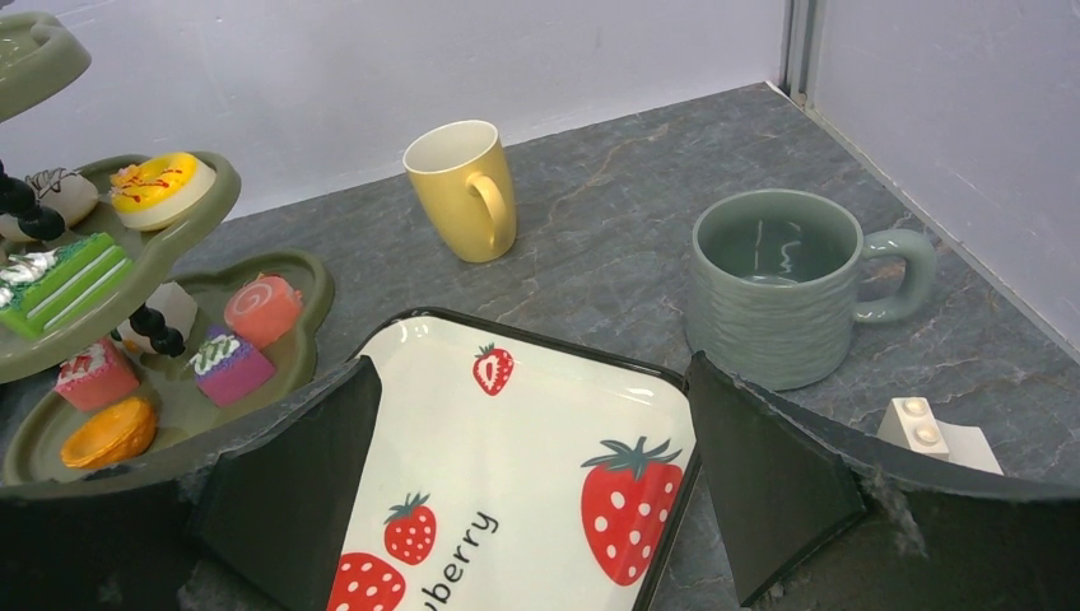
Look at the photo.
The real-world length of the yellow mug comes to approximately 0.12 metres.
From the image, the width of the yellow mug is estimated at 0.07 metres.
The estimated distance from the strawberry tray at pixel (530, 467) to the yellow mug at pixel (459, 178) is 0.22 metres.
